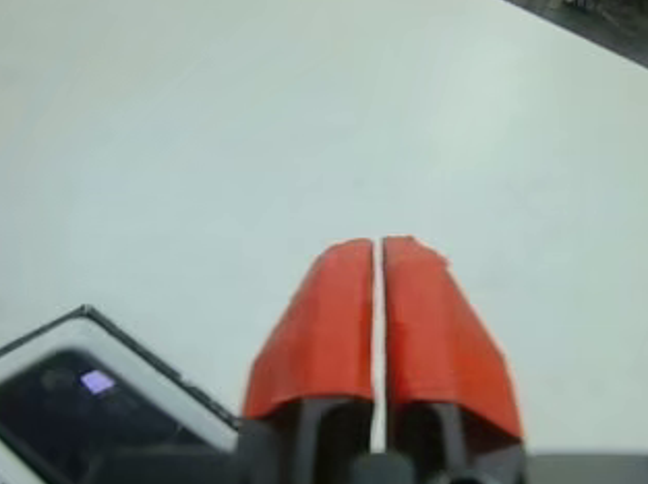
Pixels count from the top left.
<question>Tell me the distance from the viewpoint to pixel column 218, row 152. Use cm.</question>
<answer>29.2</answer>
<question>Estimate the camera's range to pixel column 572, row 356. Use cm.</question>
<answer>22.9</answer>
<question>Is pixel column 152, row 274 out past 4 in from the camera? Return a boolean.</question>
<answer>true</answer>
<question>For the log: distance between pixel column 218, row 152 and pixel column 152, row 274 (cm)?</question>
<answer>8.9</answer>
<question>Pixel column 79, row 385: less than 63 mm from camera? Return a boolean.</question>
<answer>false</answer>
